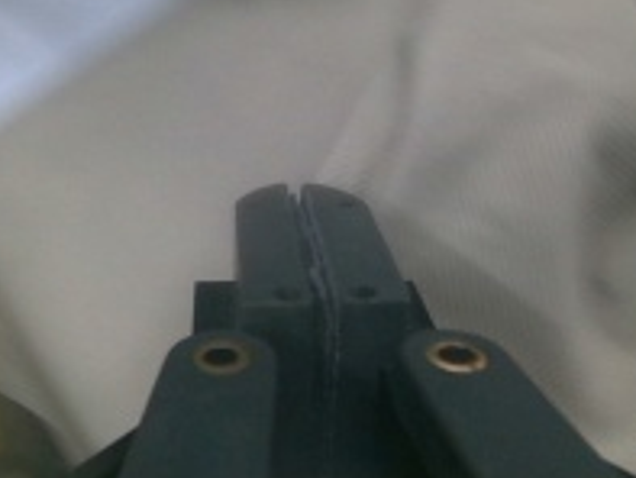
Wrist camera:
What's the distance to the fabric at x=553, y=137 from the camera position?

11.0cm

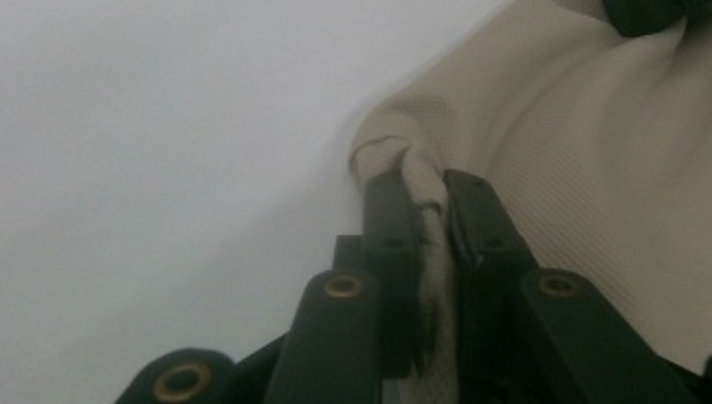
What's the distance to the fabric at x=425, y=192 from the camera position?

9.6cm

